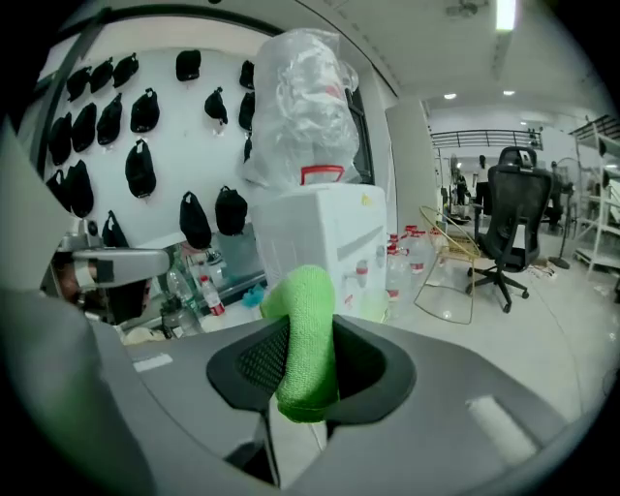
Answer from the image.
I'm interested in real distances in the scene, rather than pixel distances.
Measured point to point, point 253,158 and point 255,278 are 0.715 m apart.
Point 243,318 and point 329,180 sit about 0.649 m from each other.
From the viewpoint of this photo, point 401,141 is 1.220 m away.
From the viewpoint of this photo, point 255,278 is 0.869 m away.
The camera depth at point 229,272 is 0.840 m.
The camera depth at point 234,272 is 0.864 m.
In this image, the depth of point 253,158 is roughly 0.347 m.
